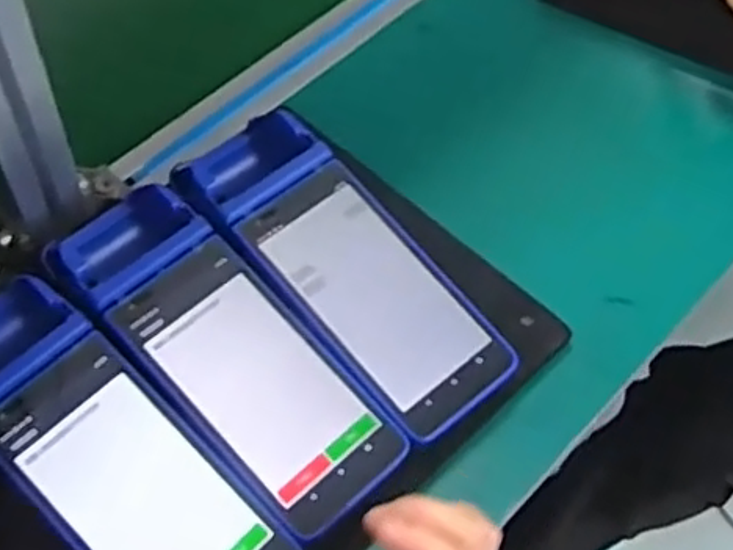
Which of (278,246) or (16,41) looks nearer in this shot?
(16,41)

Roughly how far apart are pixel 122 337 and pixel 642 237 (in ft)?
1.099

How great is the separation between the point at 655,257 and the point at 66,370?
364 millimetres

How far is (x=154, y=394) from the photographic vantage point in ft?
1.484

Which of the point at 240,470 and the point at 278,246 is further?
the point at 278,246

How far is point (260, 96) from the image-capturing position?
62.7cm

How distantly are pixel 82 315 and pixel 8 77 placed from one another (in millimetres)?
123

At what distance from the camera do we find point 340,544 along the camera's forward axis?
435 mm

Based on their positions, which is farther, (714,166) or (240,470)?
(714,166)

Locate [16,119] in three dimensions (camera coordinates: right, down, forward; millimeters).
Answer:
(-177, -79, 446)

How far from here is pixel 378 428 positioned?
0.463 m

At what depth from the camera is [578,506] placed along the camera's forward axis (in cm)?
88.3

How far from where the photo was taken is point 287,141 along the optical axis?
53.5 cm

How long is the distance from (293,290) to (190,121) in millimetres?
183

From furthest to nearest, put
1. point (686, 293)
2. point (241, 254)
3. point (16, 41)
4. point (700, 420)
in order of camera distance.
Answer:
point (700, 420) > point (686, 293) > point (241, 254) > point (16, 41)

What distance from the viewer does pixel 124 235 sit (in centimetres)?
52.2

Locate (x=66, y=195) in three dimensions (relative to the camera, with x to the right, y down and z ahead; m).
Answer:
(-0.176, -0.047, 0.517)

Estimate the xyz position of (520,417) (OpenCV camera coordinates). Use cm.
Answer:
(8.6, 8.0, 50.4)

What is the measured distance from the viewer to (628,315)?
21.72 inches

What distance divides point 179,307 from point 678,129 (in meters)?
0.385

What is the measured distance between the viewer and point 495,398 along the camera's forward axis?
19.99 inches

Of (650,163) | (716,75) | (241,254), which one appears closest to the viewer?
(241,254)
